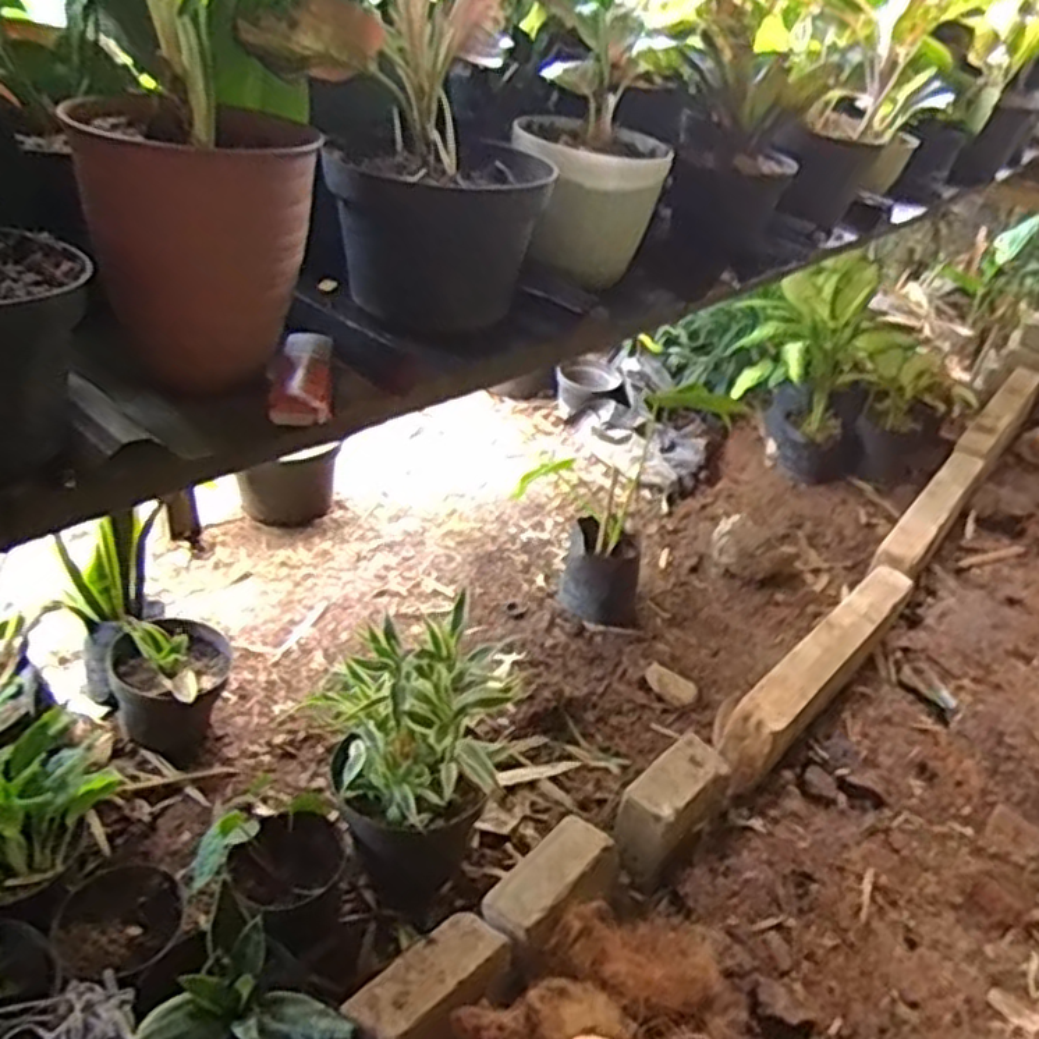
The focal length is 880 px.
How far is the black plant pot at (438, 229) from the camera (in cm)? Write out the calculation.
Edges: (321, 173), (556, 173)
Physical size ≈ 23.6 cm
Size in the image = 556 - 321 = 235 px
Depth = focal length * physical size / size in the image = 880 * 23.6 / 235 = 88.4 cm
